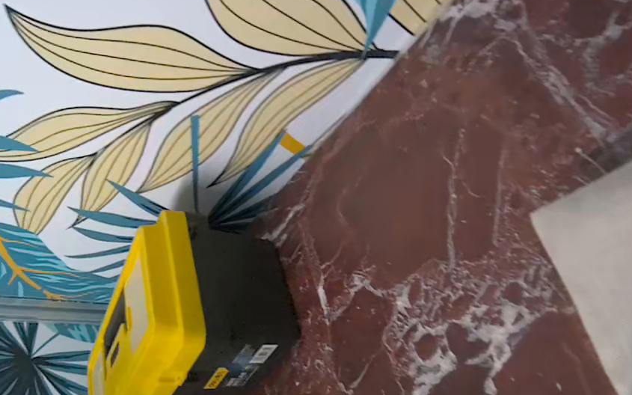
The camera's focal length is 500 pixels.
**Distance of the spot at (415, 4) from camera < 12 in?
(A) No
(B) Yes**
(A) No

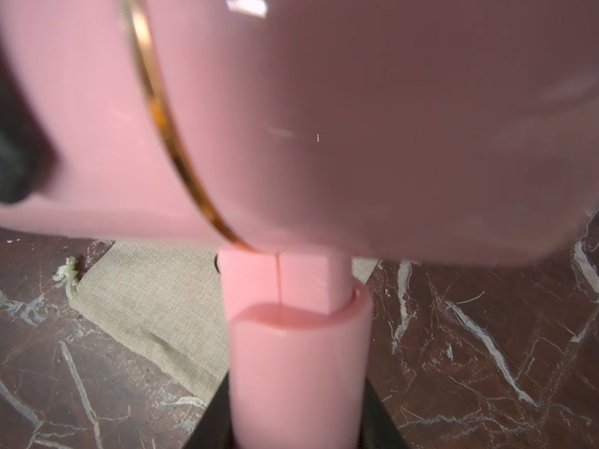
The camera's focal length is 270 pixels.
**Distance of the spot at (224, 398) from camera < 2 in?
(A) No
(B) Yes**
(A) No

